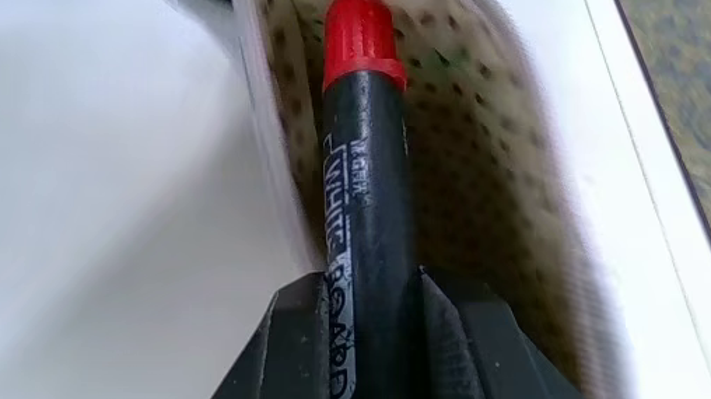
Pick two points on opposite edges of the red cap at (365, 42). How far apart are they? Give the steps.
Actual size ≈ 1.4 cm
Edge pixels: (325, 42), (393, 42)
Size in pixels = 393 − 325 = 68 px
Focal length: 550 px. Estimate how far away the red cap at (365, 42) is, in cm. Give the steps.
Depth = focal length × actual size / size in pixels = 550 × 1.4 / 68 = 11.3 cm
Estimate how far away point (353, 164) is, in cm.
10.5
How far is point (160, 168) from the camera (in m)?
0.23
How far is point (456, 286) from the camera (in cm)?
8.7
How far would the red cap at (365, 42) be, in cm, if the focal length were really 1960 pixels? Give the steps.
Depth = focal length × actual size / size in pixels = 1960 × 1.4 / 68 = 40.4 cm
